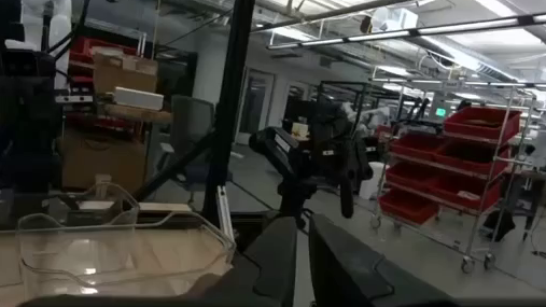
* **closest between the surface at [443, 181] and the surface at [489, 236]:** surface at [443, 181]
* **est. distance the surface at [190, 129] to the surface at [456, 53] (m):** 4.01
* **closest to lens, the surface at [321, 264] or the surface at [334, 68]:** surface at [321, 264]
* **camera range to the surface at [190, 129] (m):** 3.37
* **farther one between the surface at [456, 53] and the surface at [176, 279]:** surface at [456, 53]
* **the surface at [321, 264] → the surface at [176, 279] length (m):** 0.55
